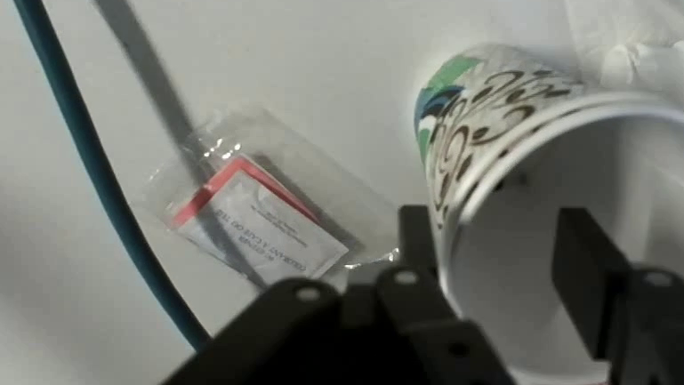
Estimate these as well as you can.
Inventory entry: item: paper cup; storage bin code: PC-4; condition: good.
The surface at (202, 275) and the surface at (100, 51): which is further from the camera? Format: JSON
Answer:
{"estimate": "surface at (202, 275)"}
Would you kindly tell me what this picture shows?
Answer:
A black gripper is positioned around the rim of a patterned paper cup lying on a white surface, beside a clear plastic packet with red and white contents and a teal cable.
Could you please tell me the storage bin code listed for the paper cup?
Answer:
The storage bin code listed for the paper cup is PC-4.
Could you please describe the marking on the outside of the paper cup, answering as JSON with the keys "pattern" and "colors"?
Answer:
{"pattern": "swirls and leaf-like shapes", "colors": ["brown", "green", "blue", "white"]}
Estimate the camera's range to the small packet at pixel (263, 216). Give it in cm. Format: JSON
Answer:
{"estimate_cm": 28.8}
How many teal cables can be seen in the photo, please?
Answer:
There is one teal cable in the photo.
